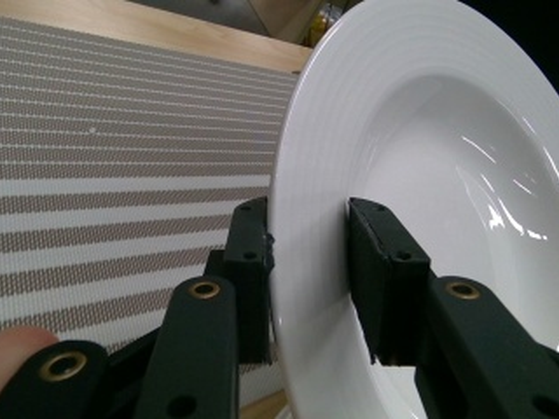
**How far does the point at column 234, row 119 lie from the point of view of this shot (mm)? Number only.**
335

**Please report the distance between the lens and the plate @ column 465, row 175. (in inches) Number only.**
6.9

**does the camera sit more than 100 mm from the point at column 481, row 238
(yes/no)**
Yes.

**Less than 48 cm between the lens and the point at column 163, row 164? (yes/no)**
Yes.

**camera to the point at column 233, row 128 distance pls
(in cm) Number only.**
32.7

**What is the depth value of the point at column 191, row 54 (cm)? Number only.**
36.3

